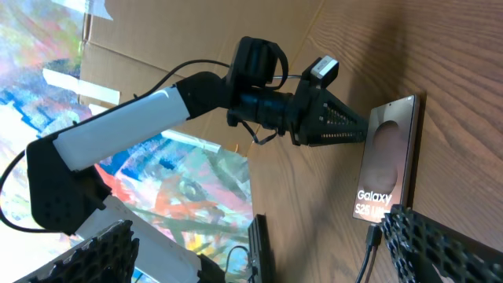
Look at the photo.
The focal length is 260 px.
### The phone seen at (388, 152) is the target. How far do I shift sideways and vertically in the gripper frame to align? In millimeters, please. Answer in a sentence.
To center the phone seen at (388, 152) on the tool axis, the gripper moves 173 mm right and 74 mm down.

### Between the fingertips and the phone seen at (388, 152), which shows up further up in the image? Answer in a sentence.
In the image, the phone seen at (388, 152) appears further up.

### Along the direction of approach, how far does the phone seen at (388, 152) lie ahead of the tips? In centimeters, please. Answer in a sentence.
Measured along the approach axis, the fingertips are short of the phone seen at (388, 152) by 21.2 cm.

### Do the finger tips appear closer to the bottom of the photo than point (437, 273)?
No.

